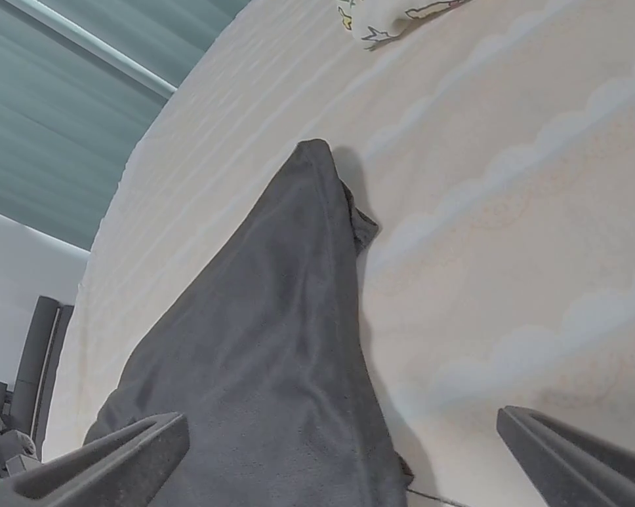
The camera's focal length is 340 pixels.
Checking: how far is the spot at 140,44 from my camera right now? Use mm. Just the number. 1315
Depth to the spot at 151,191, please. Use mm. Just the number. 685
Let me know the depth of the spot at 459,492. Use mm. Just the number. 103
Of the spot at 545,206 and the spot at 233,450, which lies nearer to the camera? spot at 545,206
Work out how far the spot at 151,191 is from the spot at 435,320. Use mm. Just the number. 699
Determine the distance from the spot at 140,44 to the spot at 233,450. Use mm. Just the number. 1747
